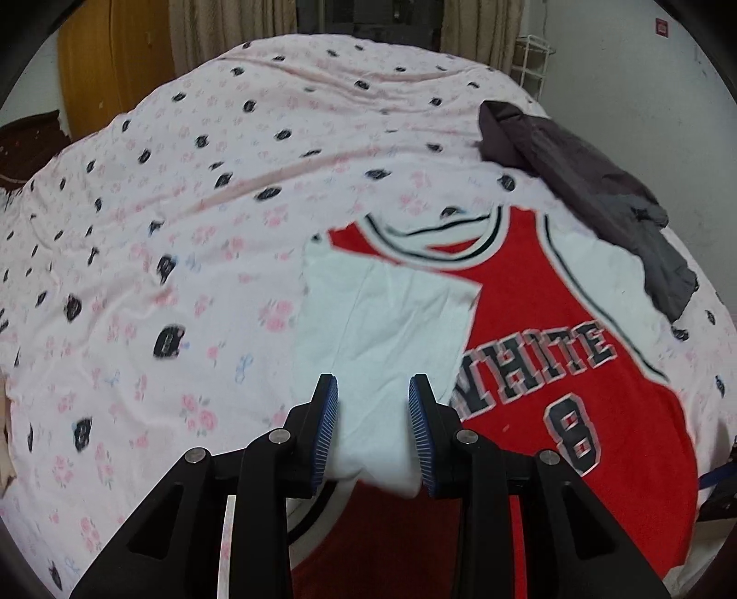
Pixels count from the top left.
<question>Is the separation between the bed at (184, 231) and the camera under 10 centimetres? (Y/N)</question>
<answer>N</answer>
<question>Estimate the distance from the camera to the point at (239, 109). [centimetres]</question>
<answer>43.3 centimetres</answer>
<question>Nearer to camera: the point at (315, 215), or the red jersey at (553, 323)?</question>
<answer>the red jersey at (553, 323)</answer>
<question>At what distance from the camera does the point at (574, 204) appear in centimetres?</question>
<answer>28.9 centimetres</answer>
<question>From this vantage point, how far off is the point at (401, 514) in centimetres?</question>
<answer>10.5 centimetres</answer>
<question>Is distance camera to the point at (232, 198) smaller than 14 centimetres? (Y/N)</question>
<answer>N</answer>
